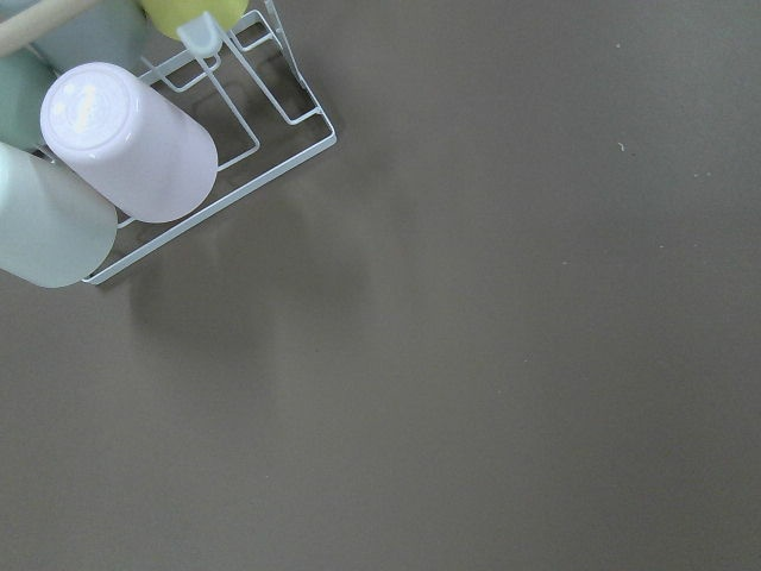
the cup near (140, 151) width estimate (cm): 6.3
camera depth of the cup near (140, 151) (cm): 30.1
